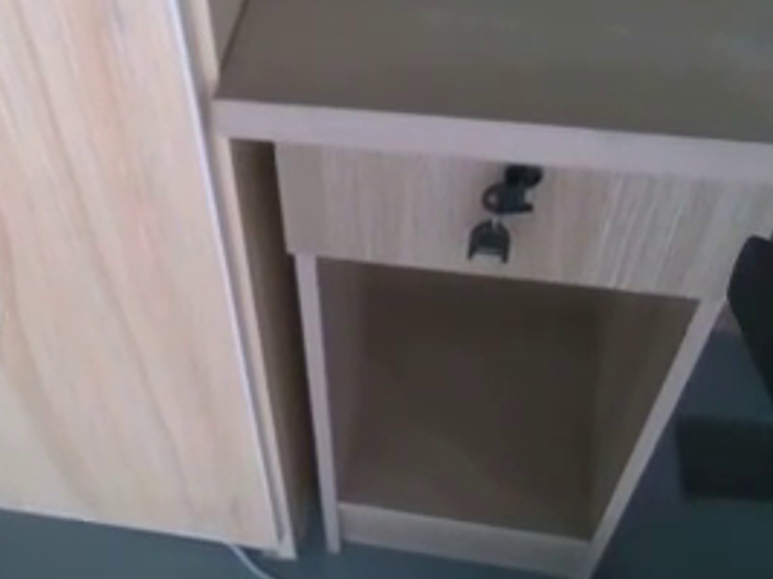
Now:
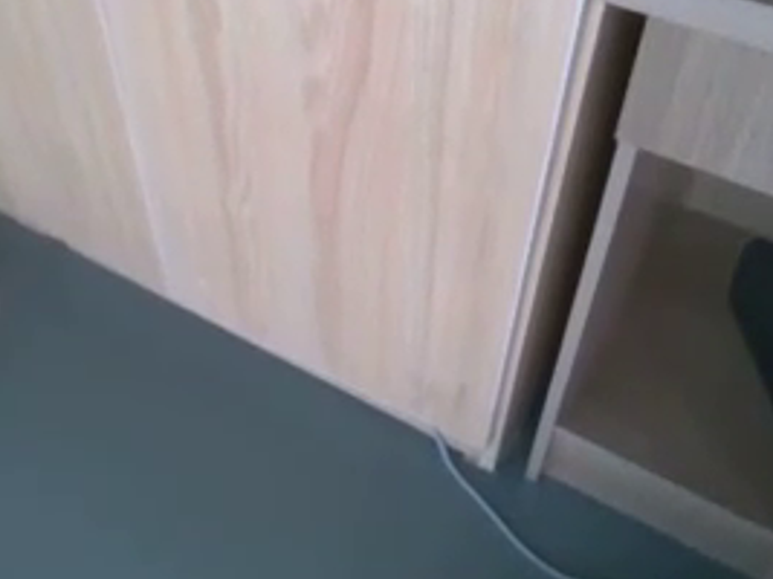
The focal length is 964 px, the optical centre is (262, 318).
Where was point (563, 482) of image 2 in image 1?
[367, 544]
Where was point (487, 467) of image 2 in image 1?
[289, 556]
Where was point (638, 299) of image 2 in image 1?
[380, 341]
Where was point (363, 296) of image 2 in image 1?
[101, 446]
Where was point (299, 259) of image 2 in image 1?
[21, 428]
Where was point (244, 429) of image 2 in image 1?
out of view
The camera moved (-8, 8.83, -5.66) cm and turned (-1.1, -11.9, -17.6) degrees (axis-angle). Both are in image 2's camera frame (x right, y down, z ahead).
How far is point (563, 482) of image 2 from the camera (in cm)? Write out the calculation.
In image 1: (367, 544)
Lens distortion: small
With the camera's turn undone = (367, 544) rotated by (1.1, 11.9, 17.6) degrees = (498, 586)
Parallax in y = 586 − 482 = 104 px
Pixels from centre = 586 − 318 = 268 px
Depth = (focal length × move down − pixels from centre × move ahead) / parallax = (964 × 8.83 − 268 × (-5.66)) / 104 = (8512.12 − (-1516.88)) / 104 = 10029 / 104 = 96.4 cm
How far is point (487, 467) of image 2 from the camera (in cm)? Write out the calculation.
In image 1: (289, 556)
Lens distortion: small
With the camera's turn undone = (289, 556) rotated by (1.1, 11.9, 17.6) degrees = (417, 569)
Parallax in y = 569 − 467 = 102 px
Pixels from centre = 569 − 318 = 251 px
Depth = (focal length × move down − pixels from centre × move ahead) / parallax = (964 × 8.83 − 251 × (-5.66)) / 102 = (8512.12 − (-1420.66)) / 102 = 9932.78 / 102 = 97.4 cm
